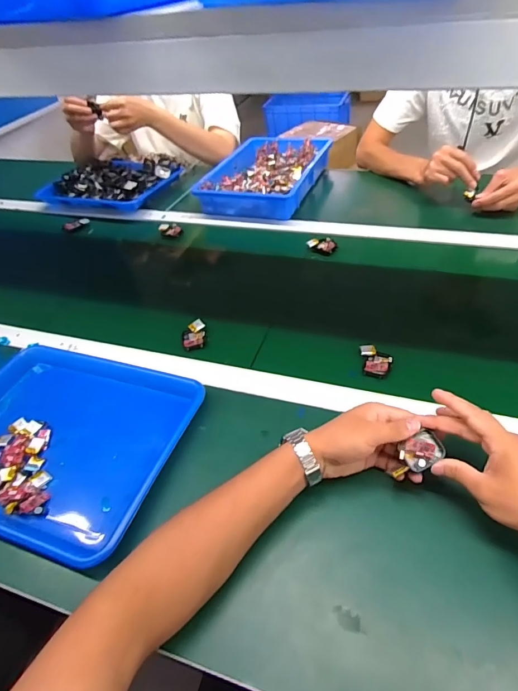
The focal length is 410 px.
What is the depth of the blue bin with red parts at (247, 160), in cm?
104.1
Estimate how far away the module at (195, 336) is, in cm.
66.9
